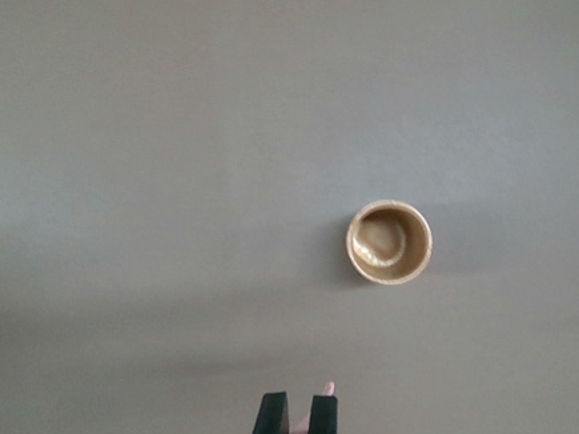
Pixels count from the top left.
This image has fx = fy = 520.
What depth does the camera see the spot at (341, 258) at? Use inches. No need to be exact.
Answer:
around 24 in
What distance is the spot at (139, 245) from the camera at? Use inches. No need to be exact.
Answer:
around 25 in
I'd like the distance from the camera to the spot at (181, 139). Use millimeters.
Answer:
around 637 mm
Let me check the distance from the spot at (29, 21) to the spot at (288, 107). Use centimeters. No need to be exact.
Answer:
around 33 cm
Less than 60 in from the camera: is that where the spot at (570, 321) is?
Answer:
yes
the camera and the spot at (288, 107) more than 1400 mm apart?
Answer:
no
